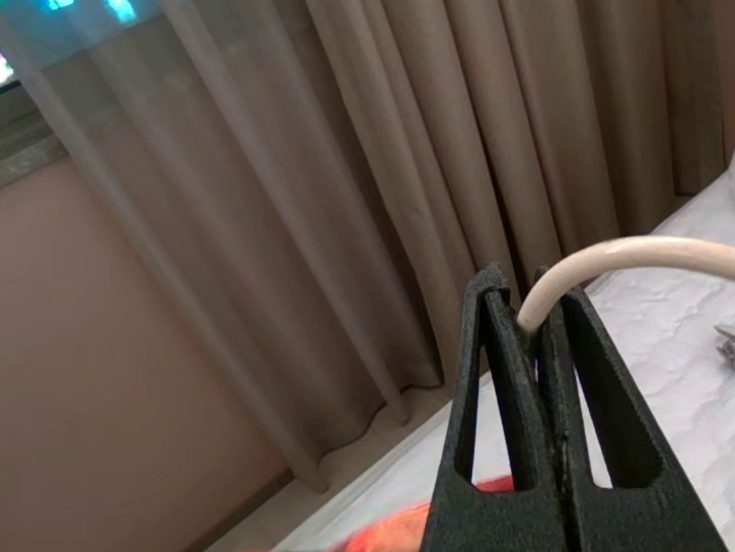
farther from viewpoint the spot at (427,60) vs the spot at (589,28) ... The spot at (589,28)
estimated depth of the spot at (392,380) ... 1.89 m
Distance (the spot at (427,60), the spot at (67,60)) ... 0.72 m
